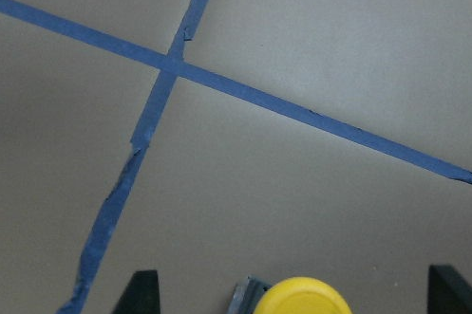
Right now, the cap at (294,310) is 0.5 inches from the gripper tips.
